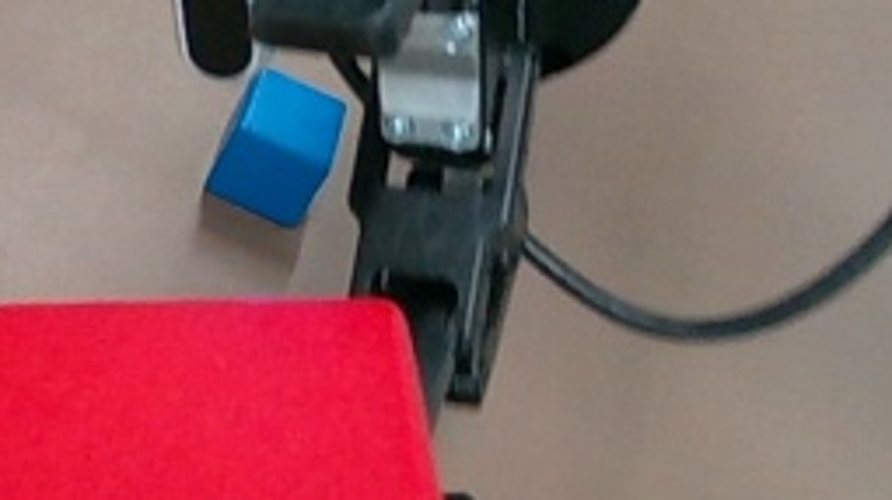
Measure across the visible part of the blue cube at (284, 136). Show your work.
Physical size ≈ 7.2 cm
Edge pixels: (248, 210), (309, 88)
Size in pixels = √((309 - 248)² + (210 - 88)²) = 136 px
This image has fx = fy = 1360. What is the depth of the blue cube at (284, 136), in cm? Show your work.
Depth = focal length × physical size / size in pixels = 1360 × 7.2 / 136 = 72.0 cm
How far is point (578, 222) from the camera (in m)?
0.789
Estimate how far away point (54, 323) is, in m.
0.145
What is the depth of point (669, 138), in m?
0.887
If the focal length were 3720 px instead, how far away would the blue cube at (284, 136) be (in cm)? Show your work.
Depth = focal length × physical size / size in pixels = 3720 × 7.2 / 136 = 196.9 cm
